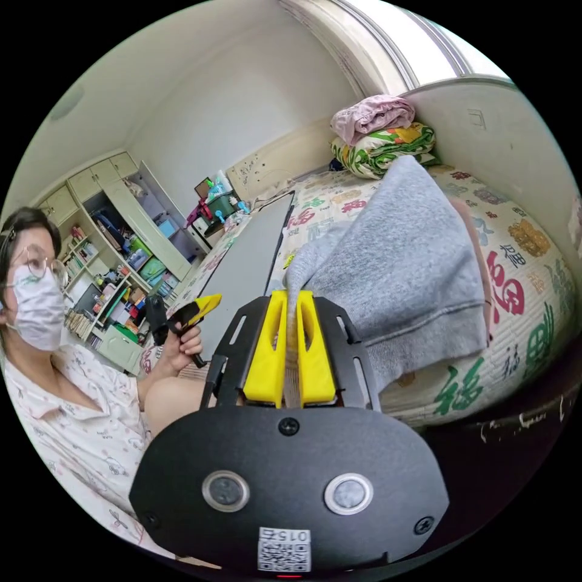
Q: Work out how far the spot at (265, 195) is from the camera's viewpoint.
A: Maybe 2047mm.
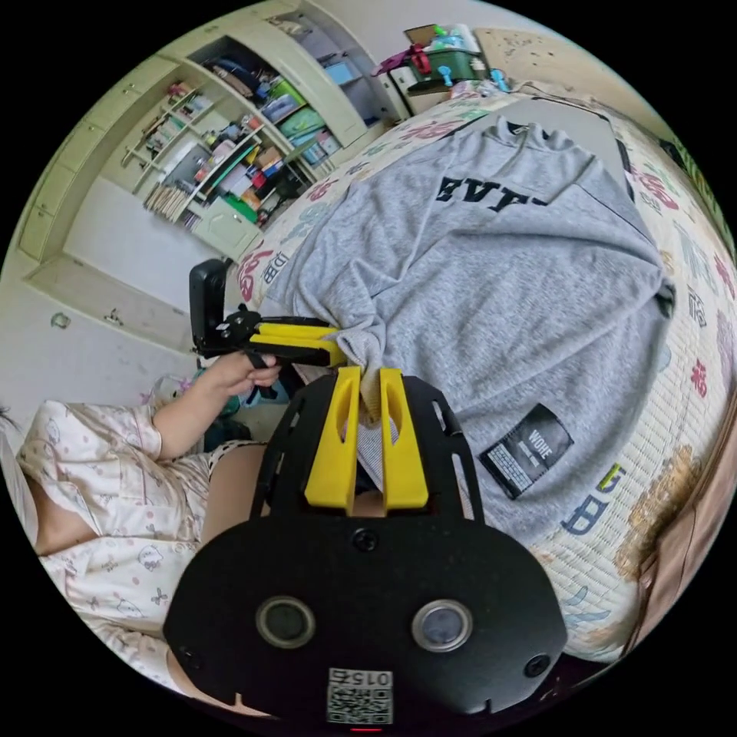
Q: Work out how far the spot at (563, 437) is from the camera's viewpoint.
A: Maybe 161mm.
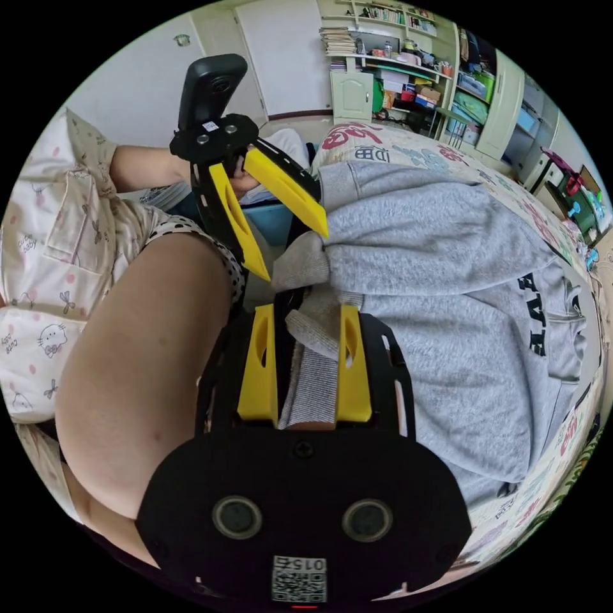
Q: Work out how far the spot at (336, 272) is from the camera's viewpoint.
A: Maybe 187mm.
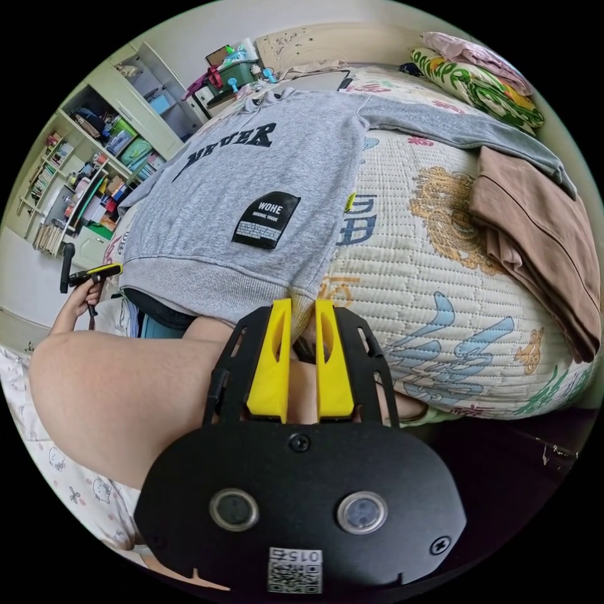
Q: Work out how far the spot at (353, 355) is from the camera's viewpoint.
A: Maybe 80mm.
